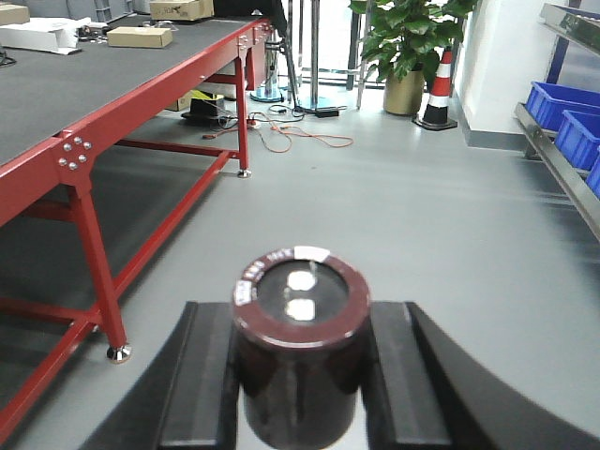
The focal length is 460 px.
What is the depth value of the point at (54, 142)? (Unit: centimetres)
94.0 centimetres

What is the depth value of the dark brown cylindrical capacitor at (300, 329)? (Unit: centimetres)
8.7 centimetres

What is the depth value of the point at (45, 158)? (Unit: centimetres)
92.3 centimetres

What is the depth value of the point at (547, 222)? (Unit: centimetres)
220.1 centimetres

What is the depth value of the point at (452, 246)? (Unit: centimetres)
204.6 centimetres

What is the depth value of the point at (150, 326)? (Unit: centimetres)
163.3 centimetres

